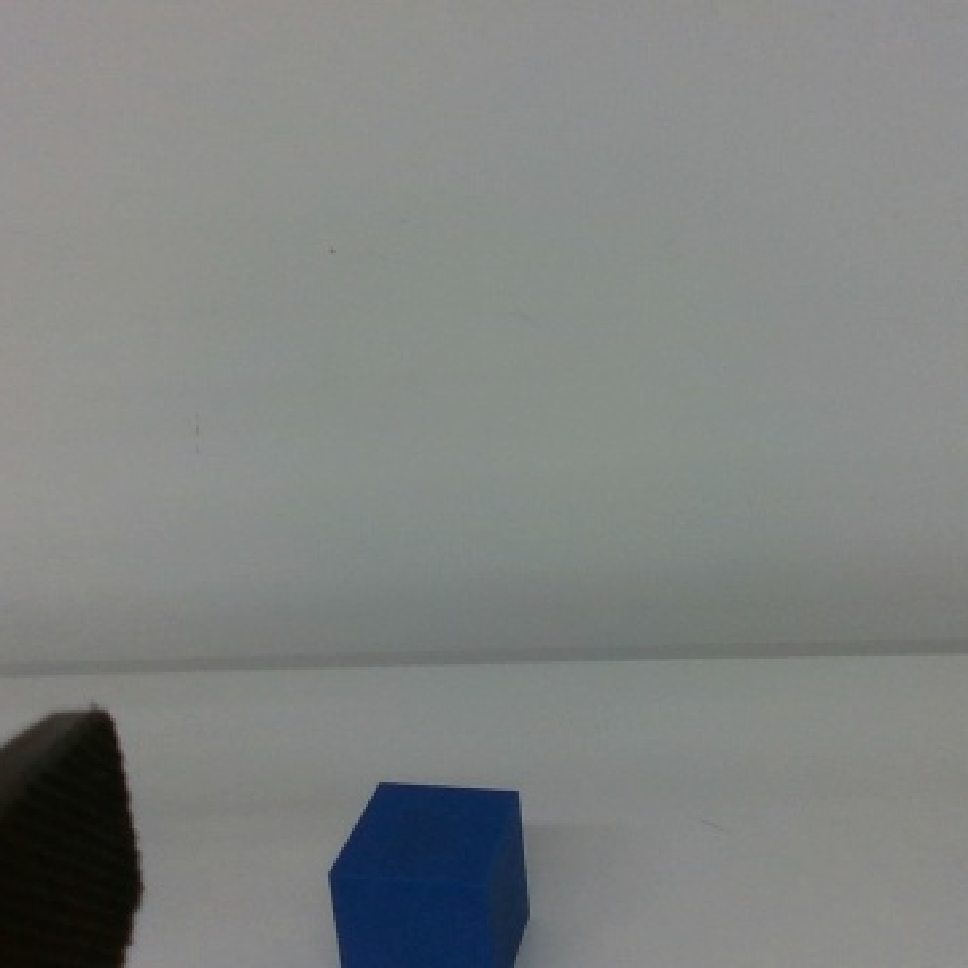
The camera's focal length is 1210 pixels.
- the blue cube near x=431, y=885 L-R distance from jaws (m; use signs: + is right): -0.036
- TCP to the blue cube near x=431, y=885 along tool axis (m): 0.208
